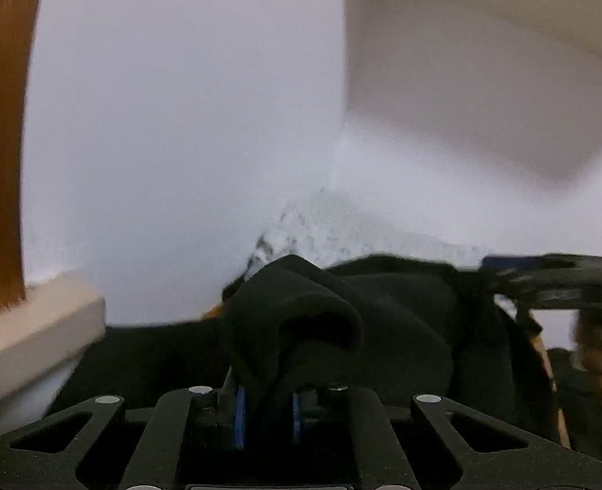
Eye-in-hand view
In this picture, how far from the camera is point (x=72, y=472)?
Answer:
about 5.7 cm
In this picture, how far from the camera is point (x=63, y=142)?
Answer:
about 20.3 cm
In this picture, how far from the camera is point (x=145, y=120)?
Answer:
about 26.2 cm
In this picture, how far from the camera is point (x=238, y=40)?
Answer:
about 32.5 cm
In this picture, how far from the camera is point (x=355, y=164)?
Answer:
about 67.0 cm
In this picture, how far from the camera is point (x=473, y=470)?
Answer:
about 6.2 cm
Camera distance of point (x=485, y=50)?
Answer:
about 56.2 cm
